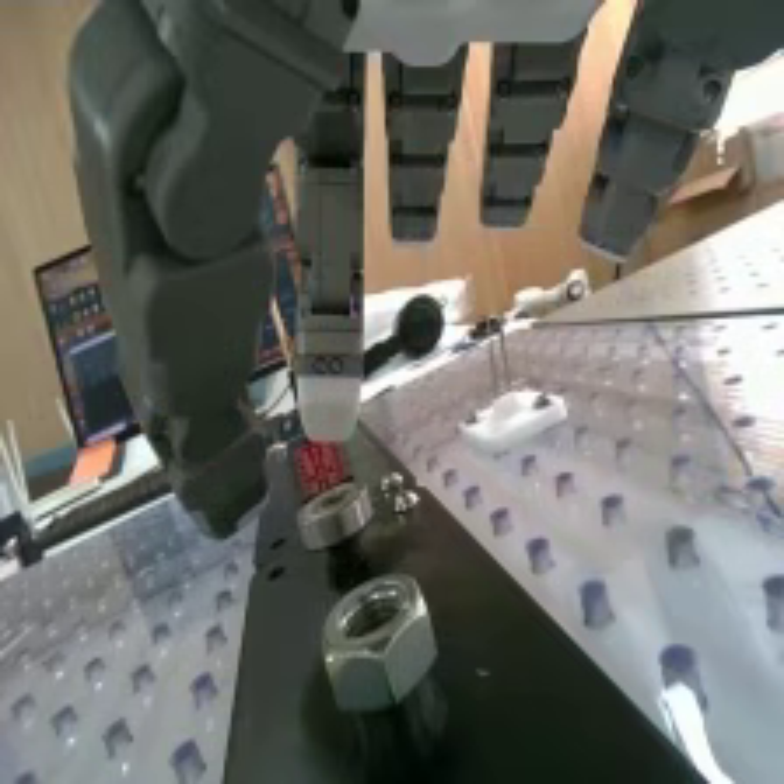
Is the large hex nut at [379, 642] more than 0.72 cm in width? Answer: yep
